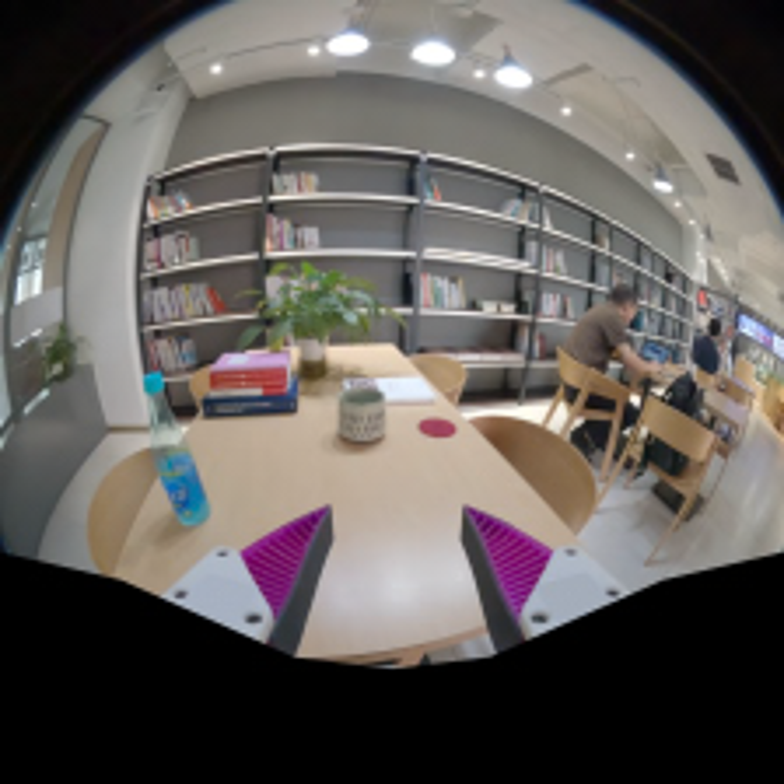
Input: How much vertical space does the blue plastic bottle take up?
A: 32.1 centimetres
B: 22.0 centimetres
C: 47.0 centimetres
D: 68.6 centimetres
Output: B: 22.0 centimetres
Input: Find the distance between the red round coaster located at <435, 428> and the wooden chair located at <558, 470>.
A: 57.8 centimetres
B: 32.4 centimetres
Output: B: 32.4 centimetres
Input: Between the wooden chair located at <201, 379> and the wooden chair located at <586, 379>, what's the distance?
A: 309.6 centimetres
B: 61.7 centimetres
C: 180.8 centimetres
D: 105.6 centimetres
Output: C: 180.8 centimetres
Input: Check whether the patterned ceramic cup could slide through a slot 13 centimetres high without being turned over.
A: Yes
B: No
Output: A: Yes
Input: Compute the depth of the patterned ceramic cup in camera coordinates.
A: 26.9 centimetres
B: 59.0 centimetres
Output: B: 59.0 centimetres
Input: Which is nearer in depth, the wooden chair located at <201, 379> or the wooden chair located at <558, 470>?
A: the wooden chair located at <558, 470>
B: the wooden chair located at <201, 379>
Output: A: the wooden chair located at <558, 470>
